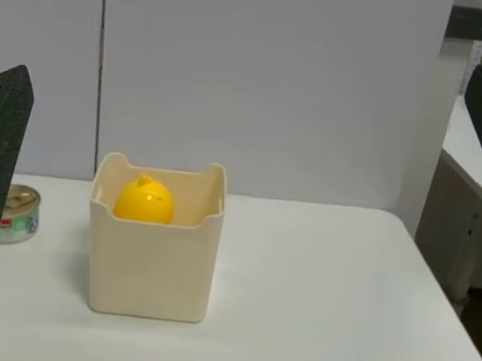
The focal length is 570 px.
Prompt: Would a 56 mm slot accommodate the box at (x=152, y=261) widthwise?
Response: no

Prompt: How far away does the box at (x=152, y=261) sit from the point where this was shot?
Response: 497 mm

